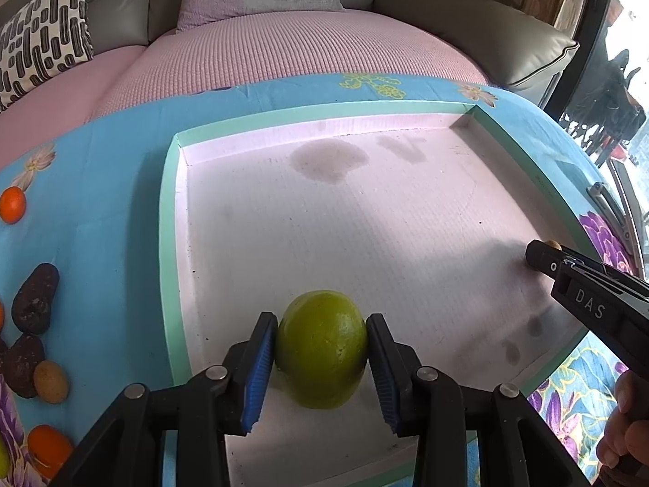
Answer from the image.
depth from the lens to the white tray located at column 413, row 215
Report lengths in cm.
Close to 17.7 centimetres.
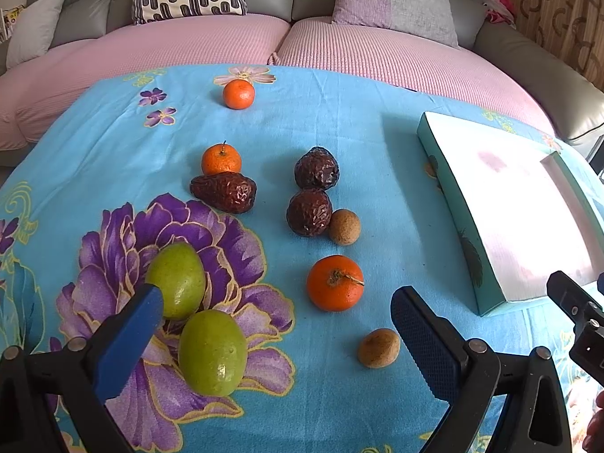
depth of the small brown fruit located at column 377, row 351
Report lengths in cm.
Close to 12.9 centimetres.
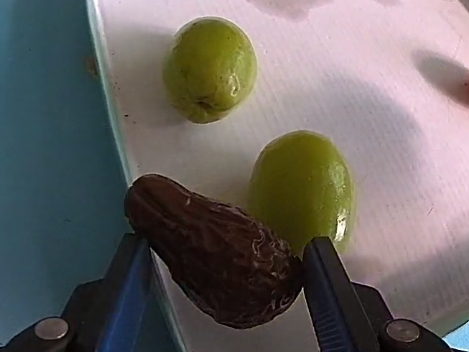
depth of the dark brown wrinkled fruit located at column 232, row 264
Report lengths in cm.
Close to 10.4 centimetres.
